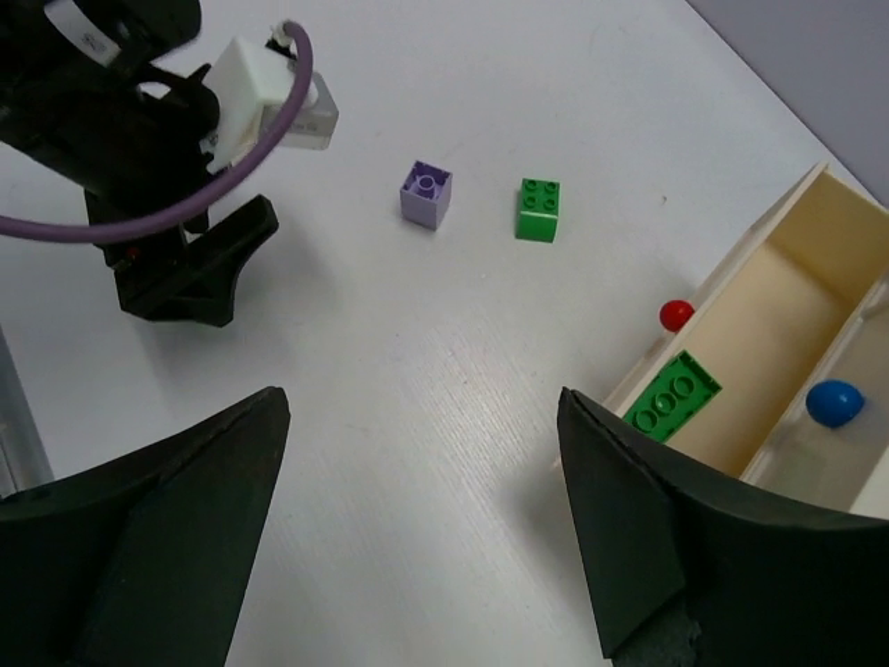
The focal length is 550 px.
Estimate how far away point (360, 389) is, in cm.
41.2
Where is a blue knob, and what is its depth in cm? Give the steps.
Position in the image: (835, 402)
Endpoints: (815, 421), (850, 385)
Size in pixels = √((850 - 815)² + (421 - 385)²) = 50 px
Real size ≈ 1.8 cm
Depth = focal length × real size / size in pixels = 550 × 1.8 / 50 = 19.8 cm
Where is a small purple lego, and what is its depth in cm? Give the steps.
Position in the image: (424, 191)
Endpoints: (415, 221), (436, 168)
Size in pixels = √((436 - 415)² + (221 - 168)²) = 57 px
Real size ≈ 4.5 cm
Depth = focal length × real size / size in pixels = 550 × 4.5 / 57 = 43.4 cm
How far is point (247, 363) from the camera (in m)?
0.42
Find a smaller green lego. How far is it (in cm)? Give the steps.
Position in the image: (538, 198)
Endpoints: (535, 239), (541, 181)
Size in pixels = √((541 - 535)² + (239 - 181)²) = 58 px
Real size ≈ 4.8 cm
Depth = focal length × real size / size in pixels = 550 × 4.8 / 58 = 45.5 cm
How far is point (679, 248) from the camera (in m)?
0.46
